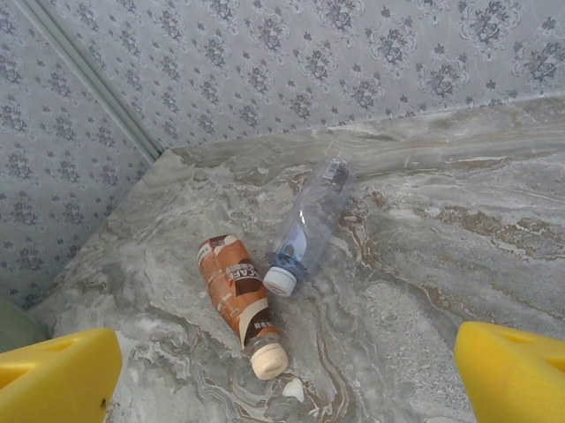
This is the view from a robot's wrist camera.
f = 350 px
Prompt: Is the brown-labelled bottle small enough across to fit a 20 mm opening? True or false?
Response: false

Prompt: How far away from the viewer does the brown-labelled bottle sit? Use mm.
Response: around 349 mm

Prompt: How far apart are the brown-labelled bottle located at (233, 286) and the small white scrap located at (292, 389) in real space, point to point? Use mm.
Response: around 110 mm

